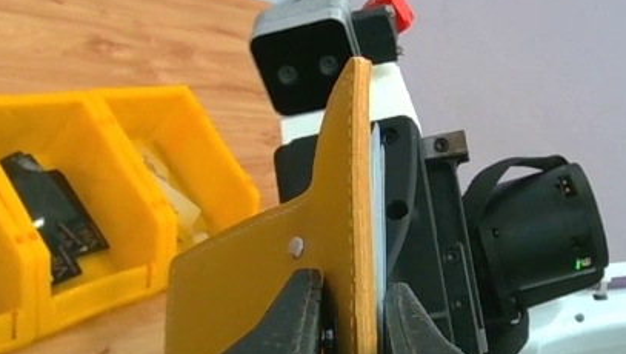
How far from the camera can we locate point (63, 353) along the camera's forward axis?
1.709 feet

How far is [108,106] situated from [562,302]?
433mm

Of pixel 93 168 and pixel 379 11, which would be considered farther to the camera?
pixel 93 168

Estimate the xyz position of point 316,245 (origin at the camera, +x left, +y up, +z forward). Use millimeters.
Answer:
(-1, -15, 146)

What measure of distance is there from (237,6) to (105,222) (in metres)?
0.53

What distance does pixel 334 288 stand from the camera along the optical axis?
13.2cm

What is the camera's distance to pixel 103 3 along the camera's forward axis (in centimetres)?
81.7

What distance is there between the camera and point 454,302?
0.25 m

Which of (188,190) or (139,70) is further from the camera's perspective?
(139,70)

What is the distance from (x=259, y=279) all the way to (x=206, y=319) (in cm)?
2.7

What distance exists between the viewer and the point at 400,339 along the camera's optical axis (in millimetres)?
106

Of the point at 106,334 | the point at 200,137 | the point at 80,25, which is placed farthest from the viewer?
the point at 80,25

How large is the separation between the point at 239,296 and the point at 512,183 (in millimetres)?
198

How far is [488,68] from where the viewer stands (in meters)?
0.96

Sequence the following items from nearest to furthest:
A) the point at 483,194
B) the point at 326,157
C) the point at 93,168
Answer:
the point at 326,157, the point at 483,194, the point at 93,168

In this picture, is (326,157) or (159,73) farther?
(159,73)

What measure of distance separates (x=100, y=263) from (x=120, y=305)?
0.130 feet

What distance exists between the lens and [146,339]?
57.5cm

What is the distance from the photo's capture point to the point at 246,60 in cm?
94.9

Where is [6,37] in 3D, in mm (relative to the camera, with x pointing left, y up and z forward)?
(301, 137, 685)

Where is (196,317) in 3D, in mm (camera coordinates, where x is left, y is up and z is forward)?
(33, -41, 191)

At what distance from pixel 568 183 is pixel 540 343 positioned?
0.10 meters

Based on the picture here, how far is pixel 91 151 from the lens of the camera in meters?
0.59
